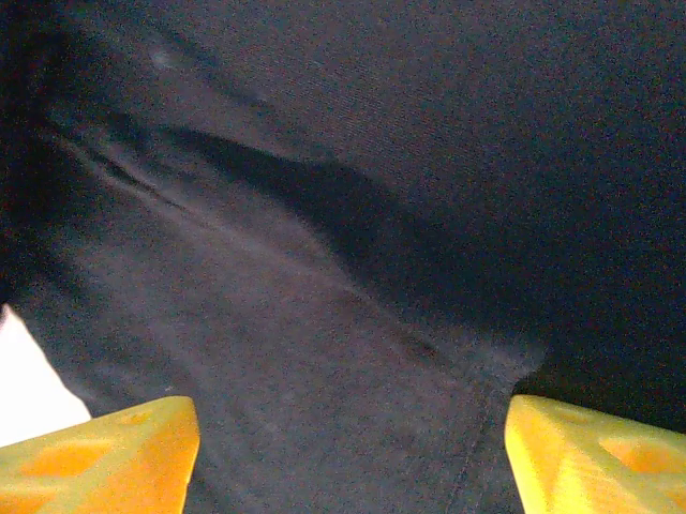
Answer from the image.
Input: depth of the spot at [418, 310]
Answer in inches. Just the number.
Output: 4.6
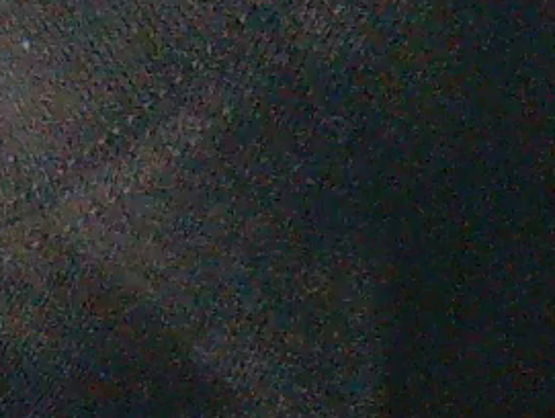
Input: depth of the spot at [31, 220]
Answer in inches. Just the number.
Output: 3.6
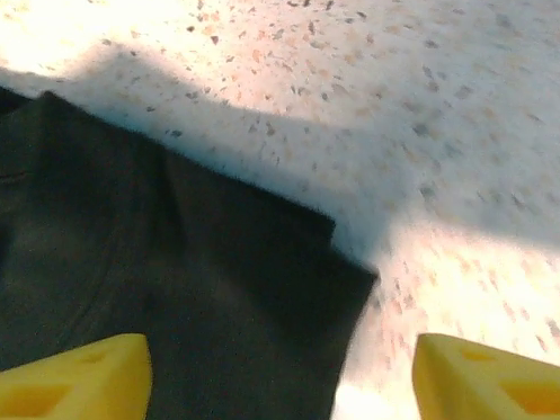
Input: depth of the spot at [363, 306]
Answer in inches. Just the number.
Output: 5.2
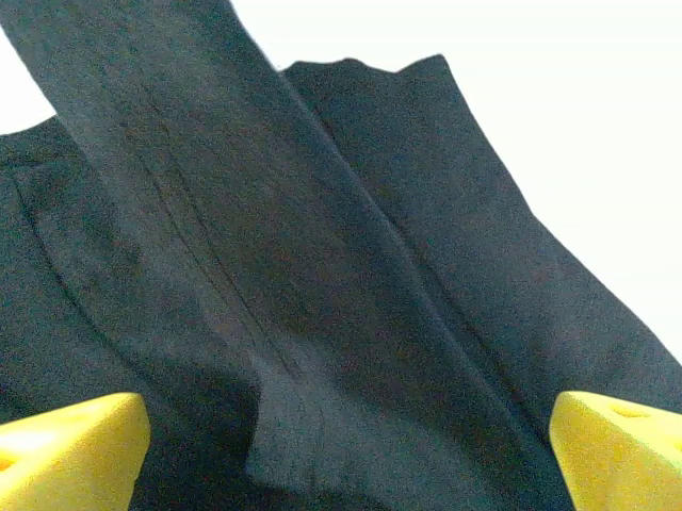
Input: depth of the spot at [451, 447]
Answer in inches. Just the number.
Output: 6.0
